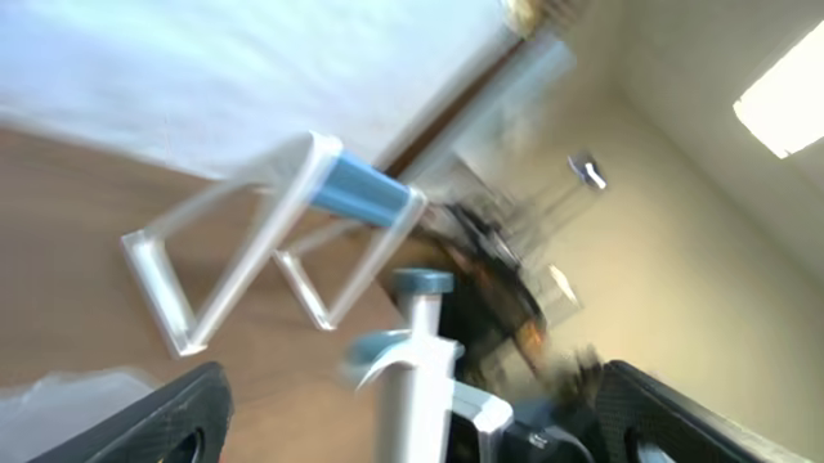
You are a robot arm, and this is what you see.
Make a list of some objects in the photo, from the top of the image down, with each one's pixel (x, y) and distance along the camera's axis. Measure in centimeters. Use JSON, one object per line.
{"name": "ceiling light", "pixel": [783, 109], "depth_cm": 187.9}
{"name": "clear plastic bag", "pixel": [35, 418], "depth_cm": 31.4}

